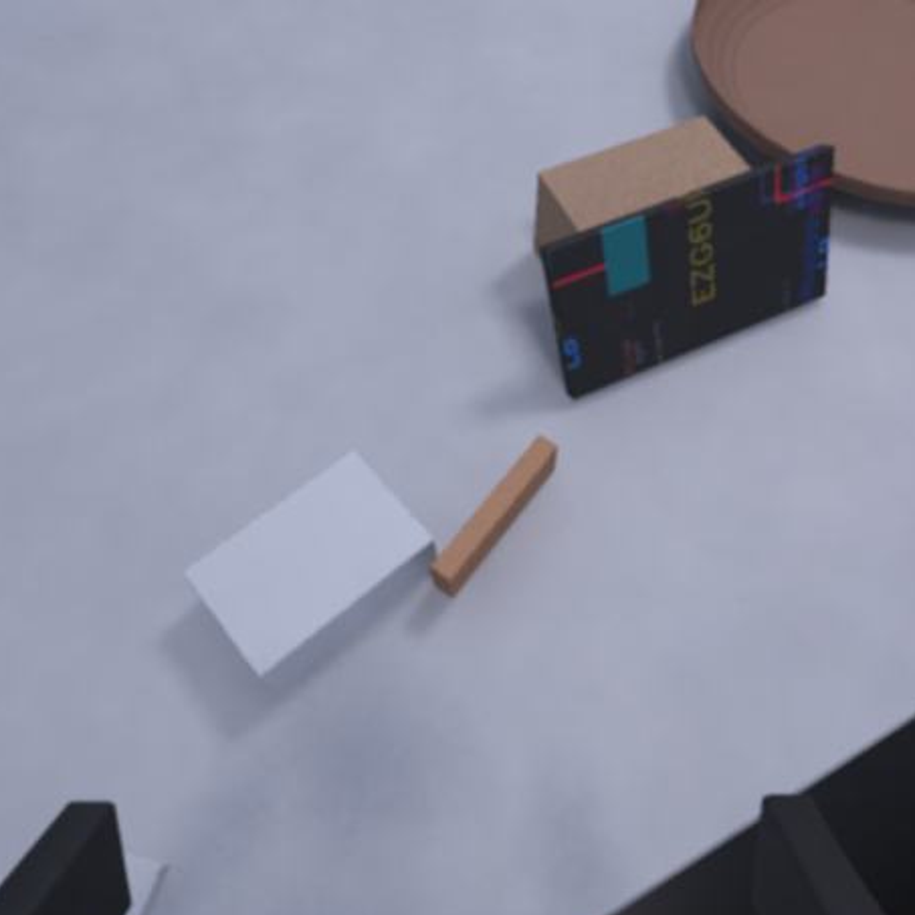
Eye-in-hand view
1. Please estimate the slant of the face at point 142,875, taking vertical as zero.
89 degrees
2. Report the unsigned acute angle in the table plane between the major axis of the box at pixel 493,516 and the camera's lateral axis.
52 degrees
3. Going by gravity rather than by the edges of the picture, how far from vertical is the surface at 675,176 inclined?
90 degrees
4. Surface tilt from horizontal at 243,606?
0 degrees
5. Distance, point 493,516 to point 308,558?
8.5 centimetres
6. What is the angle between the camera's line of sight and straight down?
28 degrees
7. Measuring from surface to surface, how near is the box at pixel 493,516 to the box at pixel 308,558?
0.5 centimetres
